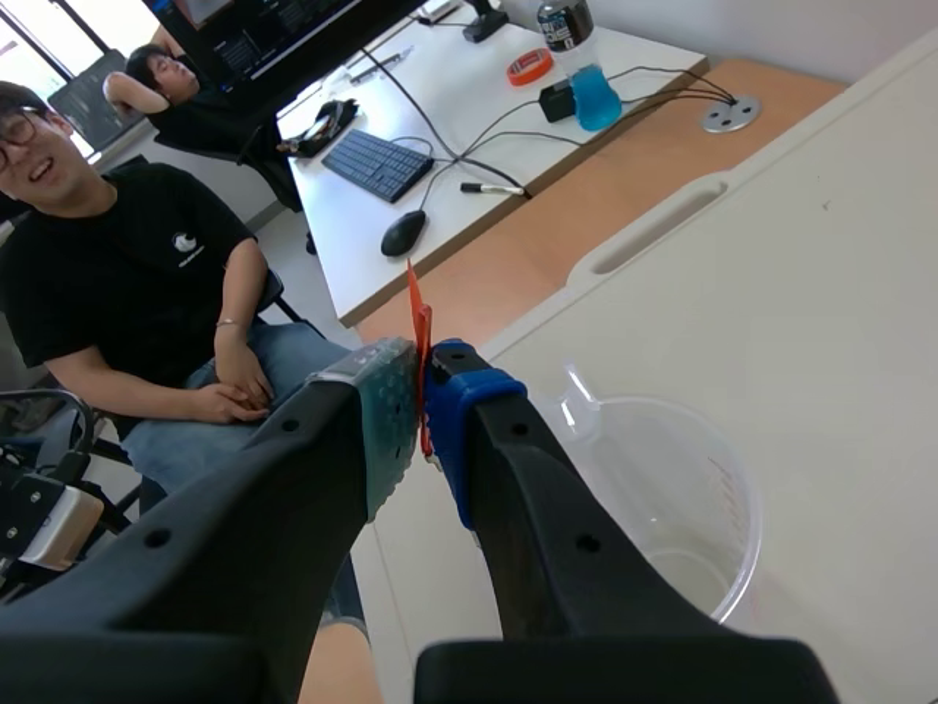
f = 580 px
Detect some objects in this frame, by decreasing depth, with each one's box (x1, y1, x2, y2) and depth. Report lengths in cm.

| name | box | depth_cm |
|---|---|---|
| black keyboard | [322, 129, 434, 202] | 112.5 |
| black monitor | [142, 0, 425, 119] | 111.7 |
| red tape roll | [507, 48, 554, 87] | 109.5 |
| black computer mouse | [381, 210, 428, 257] | 92.7 |
| black power adapter | [539, 81, 576, 123] | 92.1 |
| blue liquid container | [570, 65, 623, 132] | 86.9 |
| plastic bottle | [538, 0, 623, 132] | 76.8 |
| clear plastic beaker | [532, 365, 762, 629] | 27.8 |

